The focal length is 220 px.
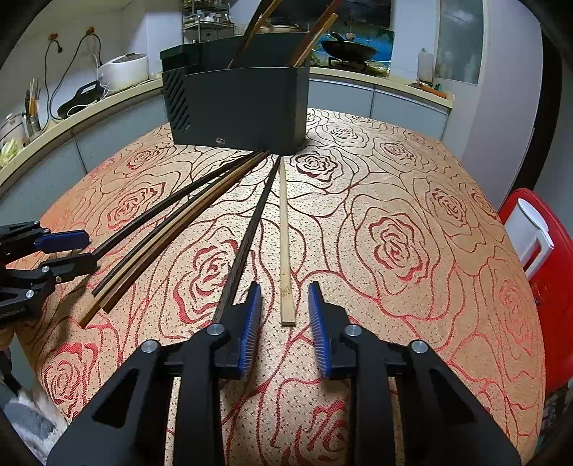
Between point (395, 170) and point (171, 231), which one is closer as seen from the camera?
point (171, 231)

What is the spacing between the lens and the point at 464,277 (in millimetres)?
138

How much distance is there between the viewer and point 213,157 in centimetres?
26.5

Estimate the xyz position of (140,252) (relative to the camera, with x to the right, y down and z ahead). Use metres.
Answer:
(-0.111, 0.013, 0.143)

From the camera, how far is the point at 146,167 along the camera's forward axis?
0.254 m

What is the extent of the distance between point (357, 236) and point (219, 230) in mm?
110

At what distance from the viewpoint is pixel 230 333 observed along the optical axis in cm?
7.9

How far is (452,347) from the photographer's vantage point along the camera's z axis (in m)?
0.099

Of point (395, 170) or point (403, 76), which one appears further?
point (403, 76)

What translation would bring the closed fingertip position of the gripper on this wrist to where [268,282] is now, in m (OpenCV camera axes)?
(-0.012, -0.007, 0.008)

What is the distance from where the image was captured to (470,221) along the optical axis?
0.192 m

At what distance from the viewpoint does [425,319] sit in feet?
0.383

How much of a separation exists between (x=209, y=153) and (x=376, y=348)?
11.53 inches

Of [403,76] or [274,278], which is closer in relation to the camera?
[274,278]

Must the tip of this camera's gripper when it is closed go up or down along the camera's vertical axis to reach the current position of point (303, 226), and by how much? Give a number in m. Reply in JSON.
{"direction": "up", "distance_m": 0.044}

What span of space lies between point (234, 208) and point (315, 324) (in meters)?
0.127

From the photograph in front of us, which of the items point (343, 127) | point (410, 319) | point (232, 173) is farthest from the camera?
point (343, 127)

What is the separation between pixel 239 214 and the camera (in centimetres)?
18.3

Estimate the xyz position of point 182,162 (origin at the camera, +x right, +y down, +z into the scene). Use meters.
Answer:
(-0.136, -0.096, 0.259)

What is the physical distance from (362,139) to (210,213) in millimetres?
286

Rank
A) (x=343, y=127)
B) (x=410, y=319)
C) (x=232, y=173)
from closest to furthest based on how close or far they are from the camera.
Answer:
(x=410, y=319)
(x=232, y=173)
(x=343, y=127)

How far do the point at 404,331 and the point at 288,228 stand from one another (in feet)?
0.370

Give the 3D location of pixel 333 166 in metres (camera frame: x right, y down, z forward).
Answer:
(0.058, -0.082, 0.252)

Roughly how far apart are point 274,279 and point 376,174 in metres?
0.188

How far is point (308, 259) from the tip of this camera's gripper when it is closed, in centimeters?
3.4

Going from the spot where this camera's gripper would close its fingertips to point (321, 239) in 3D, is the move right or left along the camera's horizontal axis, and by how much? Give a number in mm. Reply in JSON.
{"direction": "right", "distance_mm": 26}

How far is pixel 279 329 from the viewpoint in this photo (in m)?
0.116
